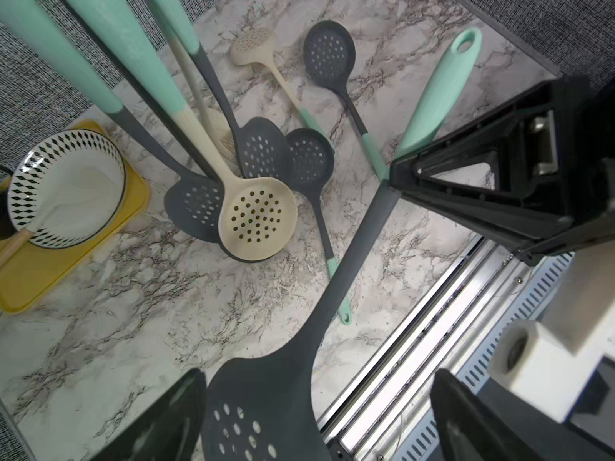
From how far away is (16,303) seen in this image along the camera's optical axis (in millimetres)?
444

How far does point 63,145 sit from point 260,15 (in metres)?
0.450

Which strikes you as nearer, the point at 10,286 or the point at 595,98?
the point at 595,98

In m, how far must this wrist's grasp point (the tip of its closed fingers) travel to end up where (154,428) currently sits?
0.050

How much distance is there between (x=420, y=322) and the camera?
0.422 metres

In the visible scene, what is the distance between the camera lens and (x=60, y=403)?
0.415m

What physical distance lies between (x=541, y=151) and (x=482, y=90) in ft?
1.672

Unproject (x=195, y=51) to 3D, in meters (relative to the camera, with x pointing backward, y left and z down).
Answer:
(-0.177, 0.075, -0.113)

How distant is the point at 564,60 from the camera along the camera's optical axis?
0.539 meters

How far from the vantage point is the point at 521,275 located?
0.430 metres

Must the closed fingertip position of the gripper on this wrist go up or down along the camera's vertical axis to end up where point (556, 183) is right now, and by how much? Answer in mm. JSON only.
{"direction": "up", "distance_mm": 71}

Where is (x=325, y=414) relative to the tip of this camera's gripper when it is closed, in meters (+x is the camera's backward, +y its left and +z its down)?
(-0.307, -0.027, 0.221)

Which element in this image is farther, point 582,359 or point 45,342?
point 45,342

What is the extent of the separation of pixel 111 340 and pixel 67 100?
17.45 inches

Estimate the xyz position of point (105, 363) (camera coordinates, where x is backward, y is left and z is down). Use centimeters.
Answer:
(-42.5, 33.0, 20.5)

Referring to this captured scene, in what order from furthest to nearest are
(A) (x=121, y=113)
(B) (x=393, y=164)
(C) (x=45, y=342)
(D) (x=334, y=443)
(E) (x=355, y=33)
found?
(E) (x=355, y=33) → (C) (x=45, y=342) → (D) (x=334, y=443) → (A) (x=121, y=113) → (B) (x=393, y=164)

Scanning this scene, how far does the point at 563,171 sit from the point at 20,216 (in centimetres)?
68.6

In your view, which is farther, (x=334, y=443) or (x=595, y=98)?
(x=334, y=443)

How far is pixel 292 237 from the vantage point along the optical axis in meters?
0.458

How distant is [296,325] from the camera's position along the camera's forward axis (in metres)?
0.428

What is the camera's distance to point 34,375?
42.5 cm

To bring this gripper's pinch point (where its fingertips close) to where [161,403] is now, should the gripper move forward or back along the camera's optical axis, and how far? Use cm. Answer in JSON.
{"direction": "back", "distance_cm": 2.1}

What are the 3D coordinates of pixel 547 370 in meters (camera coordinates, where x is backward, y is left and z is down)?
(-0.099, -0.095, 0.052)

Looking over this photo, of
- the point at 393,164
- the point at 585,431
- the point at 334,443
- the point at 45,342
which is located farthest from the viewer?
the point at 45,342

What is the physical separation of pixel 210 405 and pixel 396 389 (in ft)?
1.184

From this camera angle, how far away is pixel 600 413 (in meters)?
0.091

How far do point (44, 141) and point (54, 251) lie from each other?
184mm
